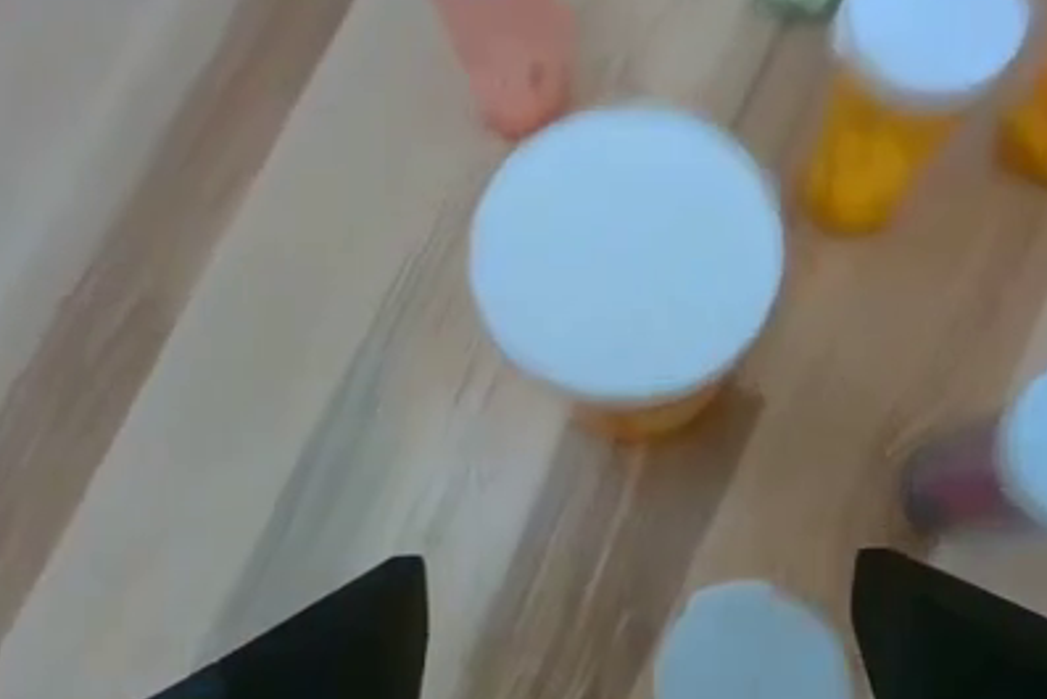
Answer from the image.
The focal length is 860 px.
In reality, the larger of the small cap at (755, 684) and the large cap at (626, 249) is the large cap.
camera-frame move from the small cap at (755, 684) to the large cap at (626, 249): 0.017 metres to the left, 0.061 metres up and 0.006 metres forward
